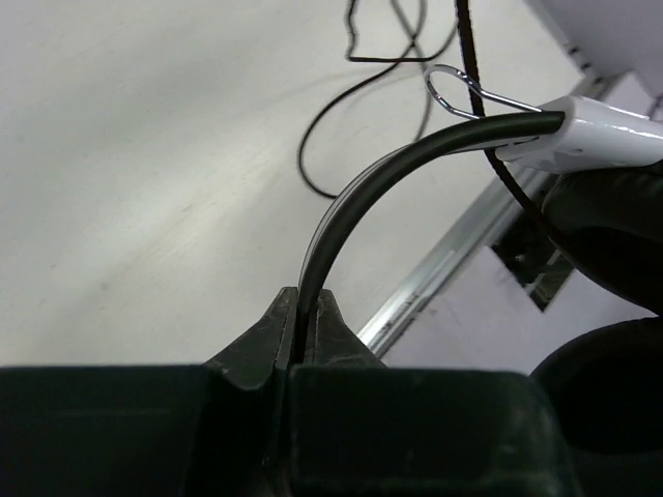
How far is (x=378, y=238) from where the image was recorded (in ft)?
1.459

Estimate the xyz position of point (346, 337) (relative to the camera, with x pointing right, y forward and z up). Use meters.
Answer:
(0.005, 0.096, -0.020)

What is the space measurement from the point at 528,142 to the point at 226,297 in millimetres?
314

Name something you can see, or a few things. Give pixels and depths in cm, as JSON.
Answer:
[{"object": "ear cushion", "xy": [611, 238], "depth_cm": 14.8}]

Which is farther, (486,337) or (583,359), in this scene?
(486,337)

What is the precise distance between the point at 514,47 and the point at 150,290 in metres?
0.540

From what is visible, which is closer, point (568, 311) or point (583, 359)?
point (583, 359)

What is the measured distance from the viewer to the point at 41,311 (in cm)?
34.2

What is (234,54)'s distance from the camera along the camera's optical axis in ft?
1.374

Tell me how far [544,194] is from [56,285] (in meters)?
0.540

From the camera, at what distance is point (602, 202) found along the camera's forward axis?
0.138 m

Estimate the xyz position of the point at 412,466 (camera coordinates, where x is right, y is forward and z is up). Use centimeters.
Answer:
(0.7, 3.0, -1.6)

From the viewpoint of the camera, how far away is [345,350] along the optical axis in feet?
0.288

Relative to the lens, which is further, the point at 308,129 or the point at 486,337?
the point at 486,337

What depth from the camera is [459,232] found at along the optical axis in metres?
0.477

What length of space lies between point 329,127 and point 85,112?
0.778ft

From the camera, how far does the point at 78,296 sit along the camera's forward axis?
13.82 inches

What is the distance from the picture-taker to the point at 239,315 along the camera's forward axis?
1.282 ft
